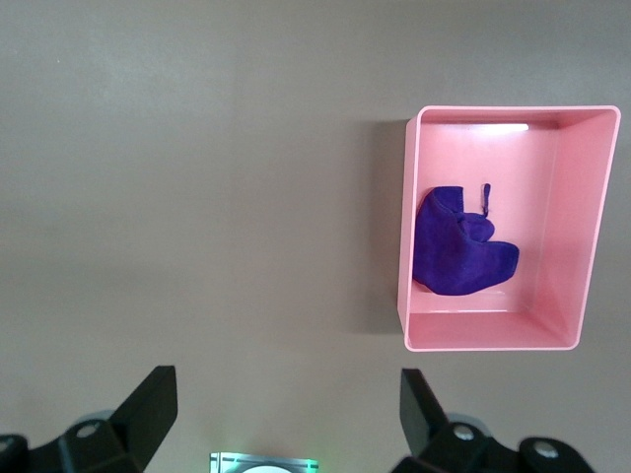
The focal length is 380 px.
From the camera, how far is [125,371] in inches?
25.23

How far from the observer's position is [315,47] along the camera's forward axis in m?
0.520

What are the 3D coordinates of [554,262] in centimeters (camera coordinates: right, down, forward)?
(35.3, 3.7, 56.6)

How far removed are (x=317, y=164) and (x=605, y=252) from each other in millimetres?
467

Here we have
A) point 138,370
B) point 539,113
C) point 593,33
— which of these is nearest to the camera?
point 539,113

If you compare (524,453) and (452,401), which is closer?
(524,453)

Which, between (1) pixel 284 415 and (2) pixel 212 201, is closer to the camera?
(2) pixel 212 201

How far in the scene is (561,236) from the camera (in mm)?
551

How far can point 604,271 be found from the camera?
595 mm

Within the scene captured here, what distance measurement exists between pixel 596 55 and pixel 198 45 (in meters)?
0.548

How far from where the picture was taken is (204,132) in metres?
0.546

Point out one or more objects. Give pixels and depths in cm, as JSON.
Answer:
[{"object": "cloth", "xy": [455, 251], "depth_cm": 54.4}, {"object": "pink bin", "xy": [592, 237], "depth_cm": 49.5}]

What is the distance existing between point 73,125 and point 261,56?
0.290 meters

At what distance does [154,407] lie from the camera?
129 mm

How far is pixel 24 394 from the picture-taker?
2.141 ft

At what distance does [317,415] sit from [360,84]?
1.779ft

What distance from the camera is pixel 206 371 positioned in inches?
25.19

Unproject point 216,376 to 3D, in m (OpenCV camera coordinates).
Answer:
(-0.172, 0.235, 0.642)
